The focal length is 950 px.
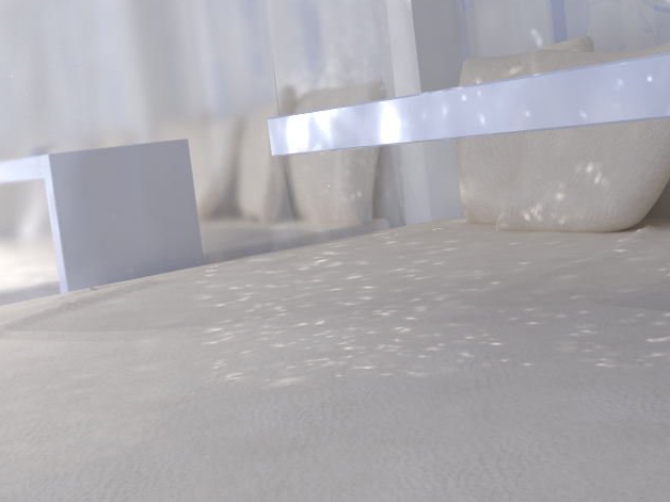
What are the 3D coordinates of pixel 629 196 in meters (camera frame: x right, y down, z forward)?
(0.67, -0.12, 2.14)

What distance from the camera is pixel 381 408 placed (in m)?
1.03

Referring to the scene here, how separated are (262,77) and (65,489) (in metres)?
2.06

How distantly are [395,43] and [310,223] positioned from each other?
2.37 ft

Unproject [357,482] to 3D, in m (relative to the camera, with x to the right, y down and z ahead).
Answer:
(0.02, 0.20, 0.83)

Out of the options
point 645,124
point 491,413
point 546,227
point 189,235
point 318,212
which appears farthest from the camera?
point 318,212

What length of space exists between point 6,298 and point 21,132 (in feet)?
1.42

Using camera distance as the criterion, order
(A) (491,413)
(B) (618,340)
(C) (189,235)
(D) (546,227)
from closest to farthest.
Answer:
1. (A) (491,413)
2. (B) (618,340)
3. (D) (546,227)
4. (C) (189,235)

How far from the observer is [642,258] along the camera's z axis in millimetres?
1785

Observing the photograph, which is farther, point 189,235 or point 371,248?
point 189,235

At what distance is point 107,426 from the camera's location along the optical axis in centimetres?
109

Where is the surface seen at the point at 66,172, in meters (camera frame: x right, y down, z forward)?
(-0.71, -0.21, 2.50)

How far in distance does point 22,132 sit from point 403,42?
4.27ft

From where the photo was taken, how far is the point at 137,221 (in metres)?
2.62

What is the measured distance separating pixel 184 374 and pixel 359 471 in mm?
507

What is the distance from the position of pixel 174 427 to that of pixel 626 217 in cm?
141

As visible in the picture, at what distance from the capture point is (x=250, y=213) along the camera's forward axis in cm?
283

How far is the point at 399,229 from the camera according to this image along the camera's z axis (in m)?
2.87

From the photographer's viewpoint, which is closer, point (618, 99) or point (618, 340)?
point (618, 99)

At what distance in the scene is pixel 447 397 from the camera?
105cm

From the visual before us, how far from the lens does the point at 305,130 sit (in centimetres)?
149

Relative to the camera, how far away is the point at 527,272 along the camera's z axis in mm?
1804
